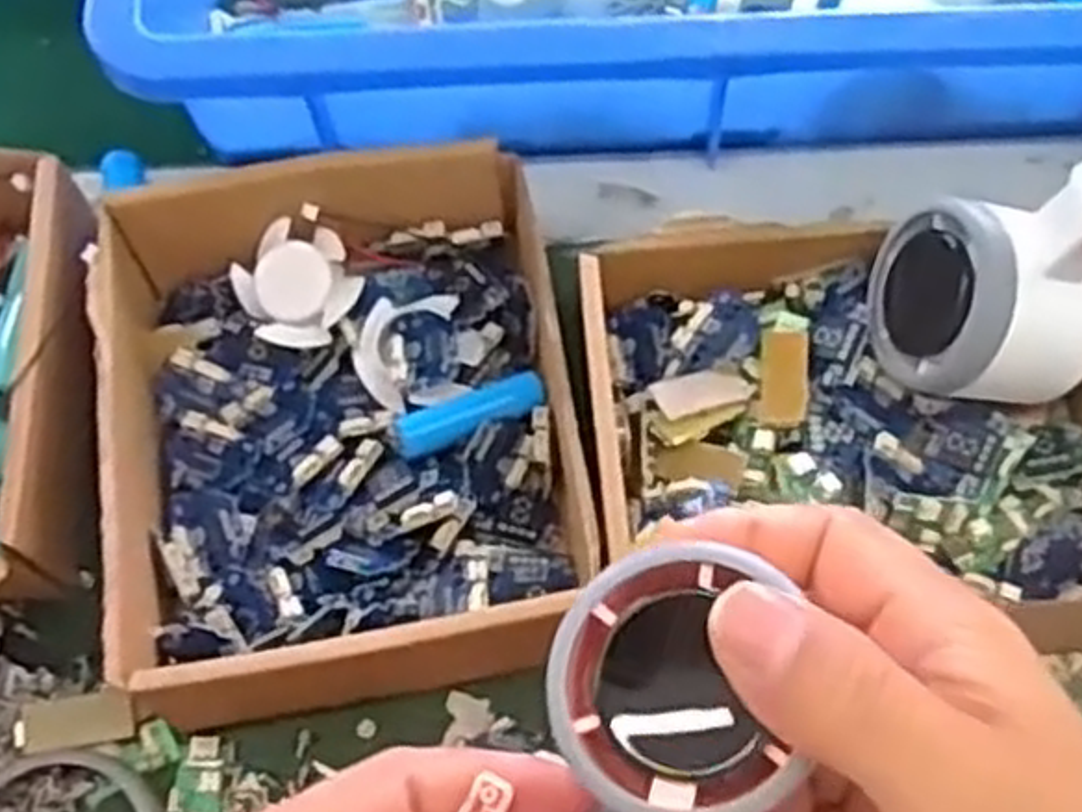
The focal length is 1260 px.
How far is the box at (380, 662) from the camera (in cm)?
40.1
